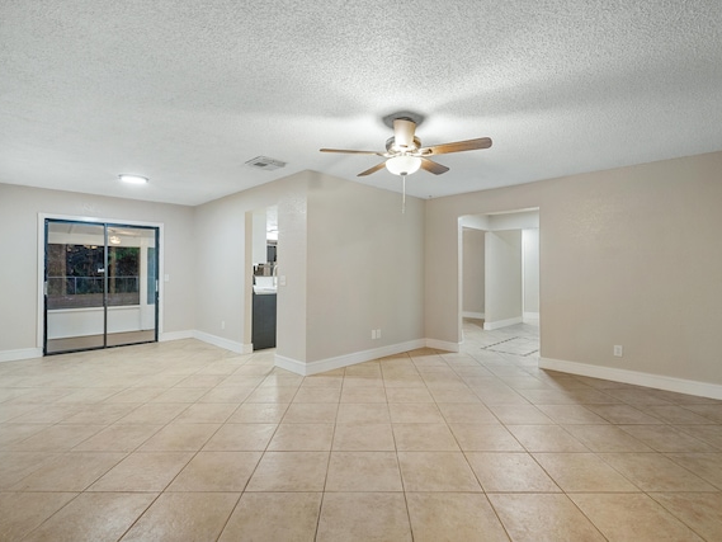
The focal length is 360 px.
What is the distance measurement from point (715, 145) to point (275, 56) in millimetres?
4060

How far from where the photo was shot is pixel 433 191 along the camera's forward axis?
545cm

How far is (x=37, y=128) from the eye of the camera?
3.15 metres

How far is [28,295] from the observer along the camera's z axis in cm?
531

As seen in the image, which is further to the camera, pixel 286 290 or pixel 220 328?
pixel 220 328

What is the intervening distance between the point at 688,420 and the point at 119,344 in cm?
750

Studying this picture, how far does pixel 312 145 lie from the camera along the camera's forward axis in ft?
11.4

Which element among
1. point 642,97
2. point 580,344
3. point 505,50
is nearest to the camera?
point 505,50

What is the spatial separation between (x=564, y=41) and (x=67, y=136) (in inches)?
159

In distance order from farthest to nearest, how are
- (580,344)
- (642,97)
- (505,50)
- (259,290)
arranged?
(259,290)
(580,344)
(642,97)
(505,50)

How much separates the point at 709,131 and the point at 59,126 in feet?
18.3

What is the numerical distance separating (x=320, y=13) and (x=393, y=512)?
2531 mm

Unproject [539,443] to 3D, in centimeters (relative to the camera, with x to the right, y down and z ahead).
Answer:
(132, 127, 262)

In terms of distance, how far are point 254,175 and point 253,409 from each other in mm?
2854

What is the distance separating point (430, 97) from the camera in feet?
8.22

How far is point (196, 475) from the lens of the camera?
2.24m

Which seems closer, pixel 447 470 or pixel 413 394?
pixel 447 470

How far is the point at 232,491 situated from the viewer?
6.80 ft

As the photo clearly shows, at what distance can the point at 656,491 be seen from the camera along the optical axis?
2.03m

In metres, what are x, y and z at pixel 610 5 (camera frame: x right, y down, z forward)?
(1.16, -1.23, 1.65)

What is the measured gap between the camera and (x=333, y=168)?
13.9ft

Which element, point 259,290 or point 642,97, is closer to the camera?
point 642,97

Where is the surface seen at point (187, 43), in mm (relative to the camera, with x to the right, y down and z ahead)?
(-939, -1229, 1955)
